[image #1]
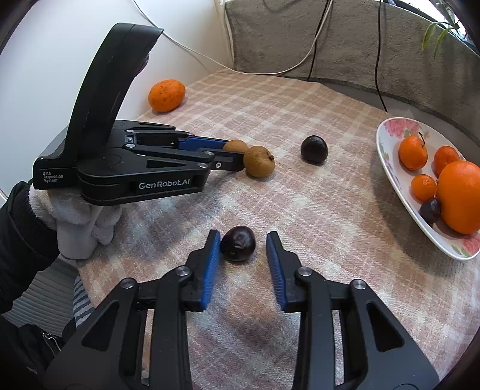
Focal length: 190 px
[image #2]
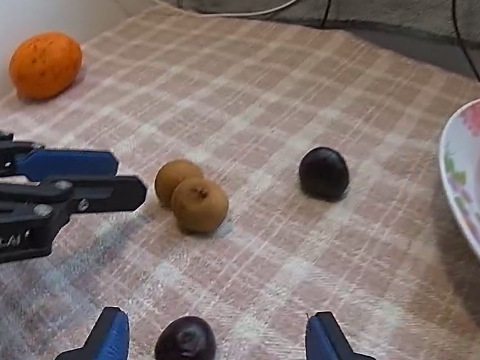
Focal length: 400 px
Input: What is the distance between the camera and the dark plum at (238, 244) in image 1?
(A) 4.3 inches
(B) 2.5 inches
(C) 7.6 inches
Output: A
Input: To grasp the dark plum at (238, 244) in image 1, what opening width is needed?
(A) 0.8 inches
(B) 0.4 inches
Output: A
